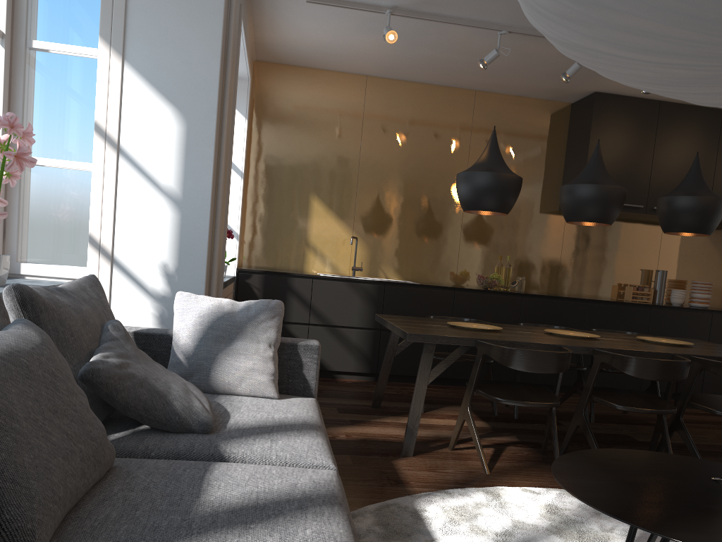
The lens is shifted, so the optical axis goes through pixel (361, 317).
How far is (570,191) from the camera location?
392cm

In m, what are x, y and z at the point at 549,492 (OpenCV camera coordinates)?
(0.91, 0.84, 3.02)

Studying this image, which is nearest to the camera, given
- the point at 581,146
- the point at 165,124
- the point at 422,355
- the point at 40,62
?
the point at 165,124

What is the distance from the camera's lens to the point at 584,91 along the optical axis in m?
5.78

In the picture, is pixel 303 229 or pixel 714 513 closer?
pixel 714 513

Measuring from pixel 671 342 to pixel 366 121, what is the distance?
335cm

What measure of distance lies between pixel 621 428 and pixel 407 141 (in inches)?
128

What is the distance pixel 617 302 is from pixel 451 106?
95.5 inches

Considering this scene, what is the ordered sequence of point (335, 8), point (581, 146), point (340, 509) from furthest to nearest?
point (581, 146)
point (335, 8)
point (340, 509)

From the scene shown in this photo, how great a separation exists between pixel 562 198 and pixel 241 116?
283 cm

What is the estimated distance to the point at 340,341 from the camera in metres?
5.41

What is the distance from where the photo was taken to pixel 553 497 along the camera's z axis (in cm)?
295

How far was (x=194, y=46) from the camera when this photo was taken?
2.99 meters

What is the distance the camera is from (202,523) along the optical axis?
1353 mm

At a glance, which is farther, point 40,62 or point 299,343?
point 40,62

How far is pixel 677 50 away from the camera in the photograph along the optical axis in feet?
3.63

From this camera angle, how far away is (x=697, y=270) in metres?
6.57

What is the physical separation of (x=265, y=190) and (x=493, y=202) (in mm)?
2751

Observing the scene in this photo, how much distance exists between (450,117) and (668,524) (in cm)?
515

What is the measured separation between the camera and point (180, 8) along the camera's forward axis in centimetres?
297

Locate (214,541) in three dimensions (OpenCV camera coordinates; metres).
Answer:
(-0.30, 0.46, 1.28)

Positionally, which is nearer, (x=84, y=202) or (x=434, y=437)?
(x=434, y=437)

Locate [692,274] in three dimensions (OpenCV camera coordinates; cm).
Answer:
(349, -45, 656)
